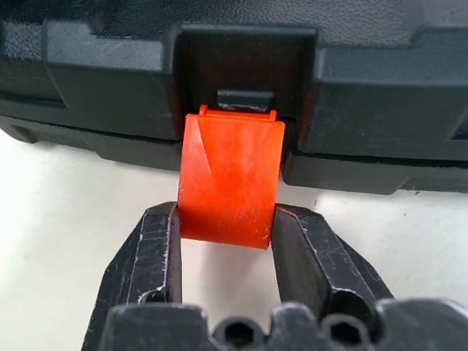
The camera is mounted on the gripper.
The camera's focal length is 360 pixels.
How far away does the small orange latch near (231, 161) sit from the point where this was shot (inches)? approx. 3.8 inches
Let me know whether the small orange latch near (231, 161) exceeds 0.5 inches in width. yes
